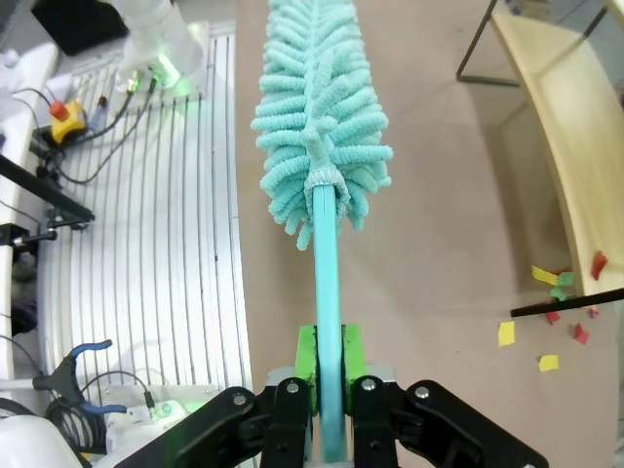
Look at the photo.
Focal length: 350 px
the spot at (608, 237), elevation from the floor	159mm
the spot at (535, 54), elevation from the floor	160mm
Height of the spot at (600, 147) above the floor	158mm
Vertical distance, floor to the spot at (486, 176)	0mm
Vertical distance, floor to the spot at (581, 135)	159mm
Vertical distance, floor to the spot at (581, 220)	160mm
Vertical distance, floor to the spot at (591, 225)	159mm
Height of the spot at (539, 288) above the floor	0mm
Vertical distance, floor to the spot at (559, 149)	159mm
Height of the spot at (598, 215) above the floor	159mm
